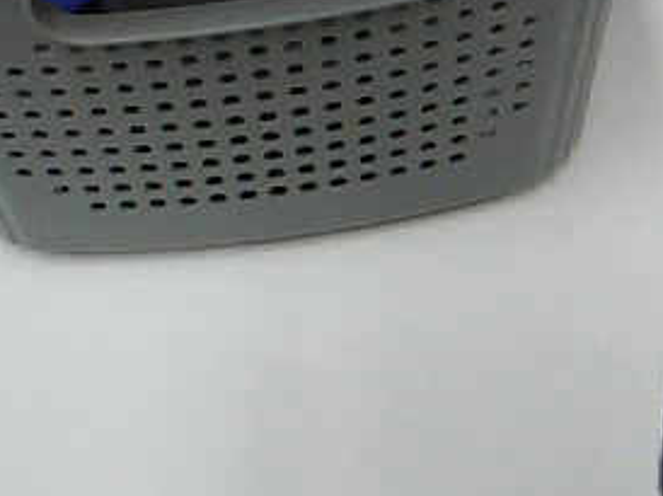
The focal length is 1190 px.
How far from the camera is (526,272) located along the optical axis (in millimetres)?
423

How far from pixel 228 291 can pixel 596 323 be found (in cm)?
12.5

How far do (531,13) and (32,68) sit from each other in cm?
14.7

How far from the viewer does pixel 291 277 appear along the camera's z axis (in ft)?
1.398

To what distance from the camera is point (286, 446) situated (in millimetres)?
390

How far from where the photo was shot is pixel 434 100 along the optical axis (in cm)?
37.5

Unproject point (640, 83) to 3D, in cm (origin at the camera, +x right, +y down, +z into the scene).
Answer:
(11.9, -6.4, 46.8)

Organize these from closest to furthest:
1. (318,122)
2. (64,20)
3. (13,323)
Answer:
(64,20) → (318,122) → (13,323)

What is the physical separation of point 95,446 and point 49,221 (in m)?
0.077

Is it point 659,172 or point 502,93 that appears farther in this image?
point 659,172

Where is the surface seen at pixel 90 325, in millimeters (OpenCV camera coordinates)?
(-84, 27, 419)

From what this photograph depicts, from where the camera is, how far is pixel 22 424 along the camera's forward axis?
39.9 centimetres

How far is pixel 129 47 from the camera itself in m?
0.333

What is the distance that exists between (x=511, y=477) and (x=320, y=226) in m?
0.106

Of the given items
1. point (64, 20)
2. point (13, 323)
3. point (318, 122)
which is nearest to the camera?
point (64, 20)

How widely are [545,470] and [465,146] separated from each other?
0.105 m

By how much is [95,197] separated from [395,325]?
0.110 m

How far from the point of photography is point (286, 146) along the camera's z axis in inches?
15.04

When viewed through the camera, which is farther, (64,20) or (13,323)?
(13,323)

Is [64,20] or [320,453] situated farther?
[320,453]

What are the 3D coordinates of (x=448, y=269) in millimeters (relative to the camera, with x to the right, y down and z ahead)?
(41, 7, 424)

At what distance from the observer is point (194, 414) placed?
1.306 ft

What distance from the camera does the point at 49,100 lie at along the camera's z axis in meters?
0.352
